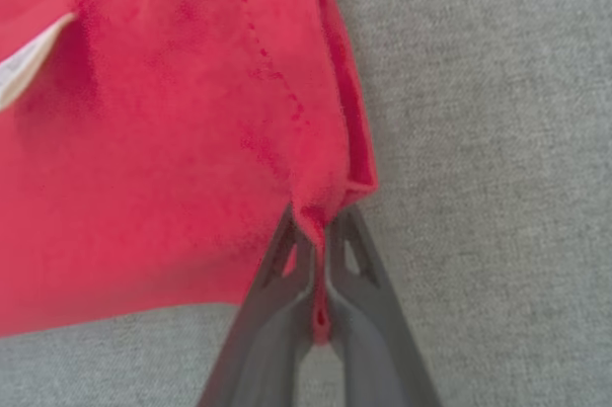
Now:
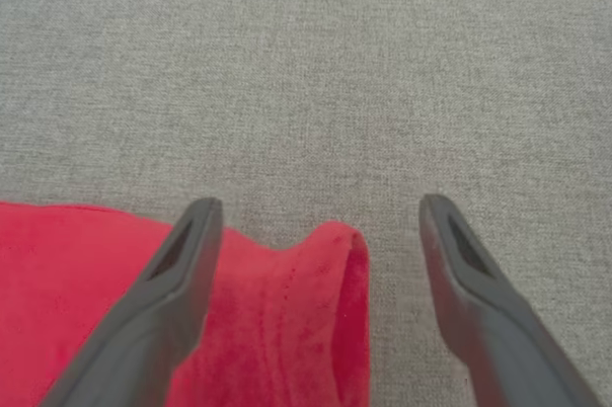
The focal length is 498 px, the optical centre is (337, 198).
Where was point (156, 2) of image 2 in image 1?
out of view
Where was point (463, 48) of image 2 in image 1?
out of view
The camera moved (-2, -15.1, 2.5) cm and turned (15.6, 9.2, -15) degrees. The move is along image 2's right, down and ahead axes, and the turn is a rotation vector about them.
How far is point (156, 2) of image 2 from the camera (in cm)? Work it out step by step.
Match in image 1: out of view, so can't triangulate
Estimated depth ≈ 20.3 cm
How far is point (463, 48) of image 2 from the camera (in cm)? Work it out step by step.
Match in image 1: out of view, so can't triangulate
Estimated depth ≈ 19.6 cm
